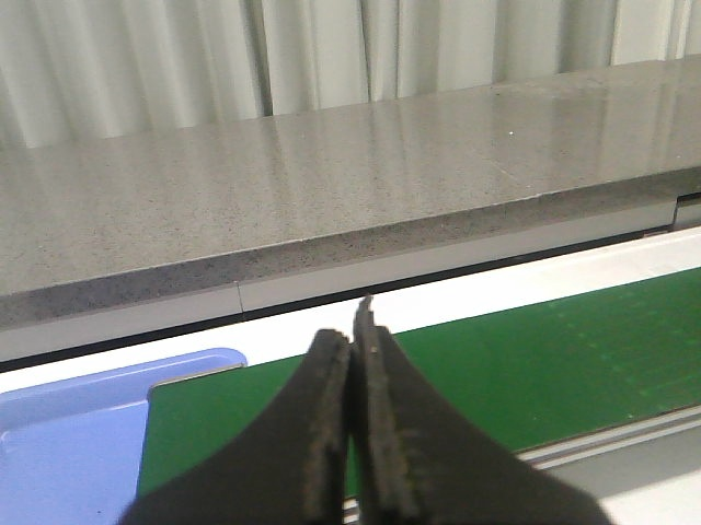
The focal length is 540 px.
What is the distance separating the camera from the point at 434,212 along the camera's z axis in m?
0.638

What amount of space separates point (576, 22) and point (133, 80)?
98.9cm

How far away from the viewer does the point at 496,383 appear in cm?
41.7

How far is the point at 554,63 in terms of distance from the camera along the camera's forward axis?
126.4 centimetres

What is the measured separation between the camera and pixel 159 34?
1.048m

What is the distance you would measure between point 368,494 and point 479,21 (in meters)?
1.255

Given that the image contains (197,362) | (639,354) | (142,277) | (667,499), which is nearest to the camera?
(667,499)

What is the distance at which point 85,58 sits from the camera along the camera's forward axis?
1.042 m

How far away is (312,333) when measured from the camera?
0.606 m

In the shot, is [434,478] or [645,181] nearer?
[434,478]

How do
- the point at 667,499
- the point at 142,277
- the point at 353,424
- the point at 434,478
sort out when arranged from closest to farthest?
1. the point at 434,478
2. the point at 353,424
3. the point at 667,499
4. the point at 142,277

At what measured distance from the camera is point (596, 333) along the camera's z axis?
1.468ft

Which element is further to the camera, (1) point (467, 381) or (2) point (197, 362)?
(2) point (197, 362)

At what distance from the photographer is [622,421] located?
0.371 m

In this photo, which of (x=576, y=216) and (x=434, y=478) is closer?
(x=434, y=478)

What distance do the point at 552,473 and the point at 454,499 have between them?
1.250 feet

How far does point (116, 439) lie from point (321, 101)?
0.865m

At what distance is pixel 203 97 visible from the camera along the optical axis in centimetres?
114.1

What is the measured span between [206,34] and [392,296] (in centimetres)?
73.7

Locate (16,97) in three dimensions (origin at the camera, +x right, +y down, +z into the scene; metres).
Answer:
(-0.639, -0.268, 1.035)

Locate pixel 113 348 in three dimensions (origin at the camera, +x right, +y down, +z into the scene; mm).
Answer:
(-275, 127, 625)

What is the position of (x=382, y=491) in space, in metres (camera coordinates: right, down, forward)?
(0.004, 0.033, 0.070)

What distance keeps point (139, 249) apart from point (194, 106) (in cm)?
59.1
